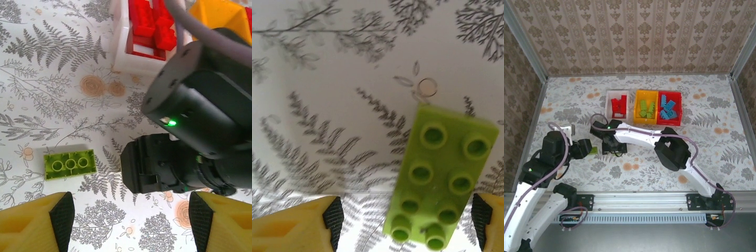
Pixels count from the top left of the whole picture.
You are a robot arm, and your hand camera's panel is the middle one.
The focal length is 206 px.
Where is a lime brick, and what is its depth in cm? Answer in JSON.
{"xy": [445, 178], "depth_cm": 8.3}
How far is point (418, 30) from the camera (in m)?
0.074
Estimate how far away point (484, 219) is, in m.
0.081
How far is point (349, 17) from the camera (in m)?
0.074
